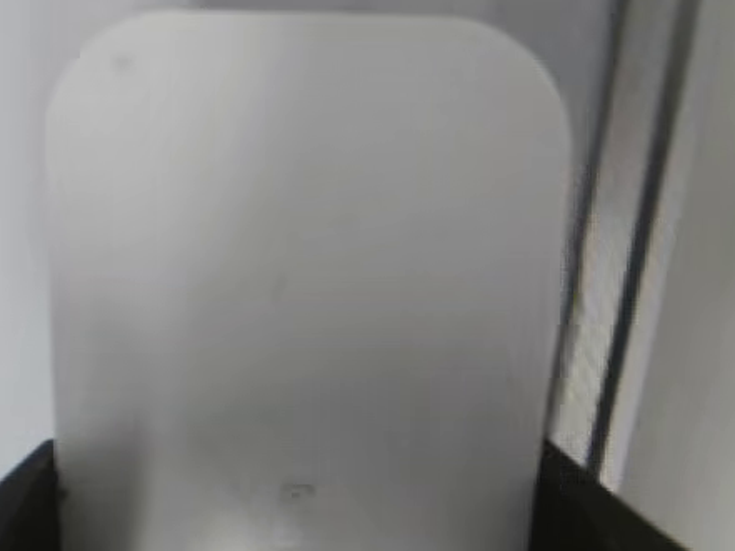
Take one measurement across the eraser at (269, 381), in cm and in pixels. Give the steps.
Real size: about 5.9 cm
Edge pixels: (55, 381), (549, 381)
Size in the image = 549 - 55 = 494 px
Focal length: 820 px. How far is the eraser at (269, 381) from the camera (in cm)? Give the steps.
Distance from the camera = focal length * real size / size in the image = 820 * 5.9 / 494 = 9.8 cm
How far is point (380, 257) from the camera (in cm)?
9.3
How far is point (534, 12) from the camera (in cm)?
15.8
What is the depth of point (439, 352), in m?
0.096
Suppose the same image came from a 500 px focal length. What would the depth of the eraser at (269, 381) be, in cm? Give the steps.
Distance from the camera = focal length * real size / size in the image = 500 * 5.9 / 494 = 6.0 cm
